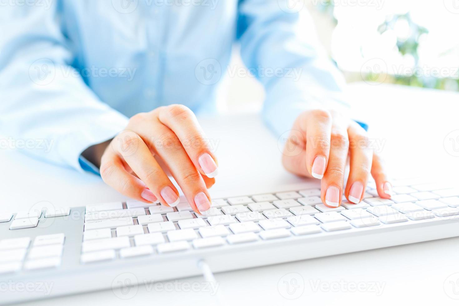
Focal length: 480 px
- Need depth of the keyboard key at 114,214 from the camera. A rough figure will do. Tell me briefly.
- Around 327 millimeters.
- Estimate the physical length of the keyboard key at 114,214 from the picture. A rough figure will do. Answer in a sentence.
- It measures roughly 41 millimeters.
